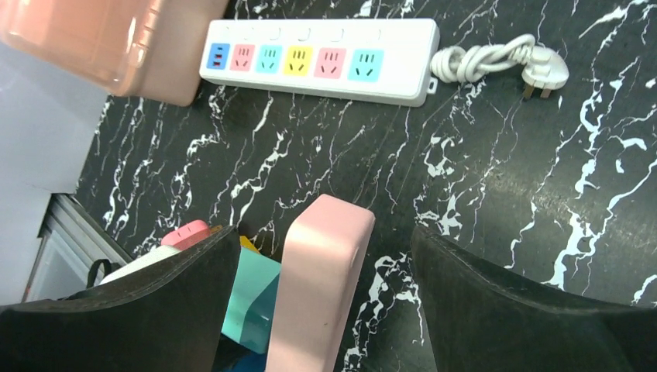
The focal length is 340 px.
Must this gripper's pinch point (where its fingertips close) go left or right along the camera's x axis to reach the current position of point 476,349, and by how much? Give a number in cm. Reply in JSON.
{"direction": "right", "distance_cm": 3.9}

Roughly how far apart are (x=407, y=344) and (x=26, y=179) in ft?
2.262

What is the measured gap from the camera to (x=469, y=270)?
93 mm

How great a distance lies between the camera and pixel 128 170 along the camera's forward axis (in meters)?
0.552

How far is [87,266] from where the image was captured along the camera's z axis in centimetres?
58.8

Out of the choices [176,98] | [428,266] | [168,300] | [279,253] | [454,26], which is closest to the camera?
[168,300]

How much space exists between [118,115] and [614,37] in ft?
2.194

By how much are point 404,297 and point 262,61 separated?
0.310m

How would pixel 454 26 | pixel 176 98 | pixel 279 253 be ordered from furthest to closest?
pixel 176 98 > pixel 279 253 > pixel 454 26

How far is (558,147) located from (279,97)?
30.4 centimetres

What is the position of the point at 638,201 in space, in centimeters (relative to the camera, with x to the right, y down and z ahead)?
(24.2, 1.0, 25.9)

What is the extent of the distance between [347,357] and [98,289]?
327 mm

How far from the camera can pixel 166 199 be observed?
0.504 metres

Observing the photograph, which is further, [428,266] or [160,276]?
[428,266]

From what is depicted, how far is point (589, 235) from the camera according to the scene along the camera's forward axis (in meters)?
0.272

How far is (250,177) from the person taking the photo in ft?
1.426

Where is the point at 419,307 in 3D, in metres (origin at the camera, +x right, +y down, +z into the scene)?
(0.089, 0.115, 0.328)

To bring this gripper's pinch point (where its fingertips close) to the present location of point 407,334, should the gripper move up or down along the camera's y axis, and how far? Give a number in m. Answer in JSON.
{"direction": "down", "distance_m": 0.124}

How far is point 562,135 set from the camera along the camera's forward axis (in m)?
0.285

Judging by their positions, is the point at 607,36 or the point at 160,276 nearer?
the point at 160,276

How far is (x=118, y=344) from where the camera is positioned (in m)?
0.064

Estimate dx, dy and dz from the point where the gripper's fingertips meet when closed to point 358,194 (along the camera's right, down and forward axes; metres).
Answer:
(0.034, -0.014, 0.217)

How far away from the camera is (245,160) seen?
1.444 ft

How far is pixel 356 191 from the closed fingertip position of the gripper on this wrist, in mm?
221

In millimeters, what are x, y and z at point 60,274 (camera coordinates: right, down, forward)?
(-504, 160, 624)

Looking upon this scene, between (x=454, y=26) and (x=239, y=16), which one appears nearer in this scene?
(x=454, y=26)

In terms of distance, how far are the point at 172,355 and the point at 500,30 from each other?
360mm
